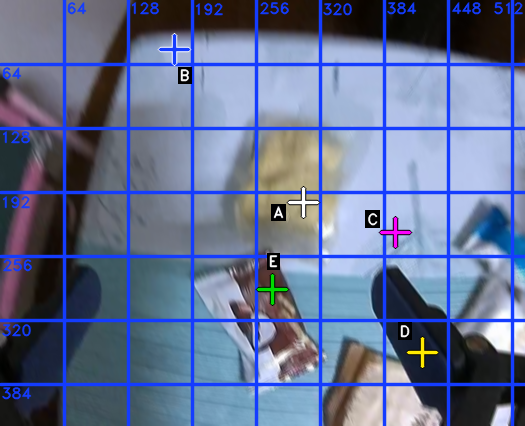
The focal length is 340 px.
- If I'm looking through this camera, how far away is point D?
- 7.6 centimetres
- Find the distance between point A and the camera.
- 20.4 centimetres
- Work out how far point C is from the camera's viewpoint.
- 22.4 centimetres
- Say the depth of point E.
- 20.6 centimetres
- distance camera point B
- 27.1 centimetres
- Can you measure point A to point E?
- 5.7 centimetres
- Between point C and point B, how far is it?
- 23.8 centimetres
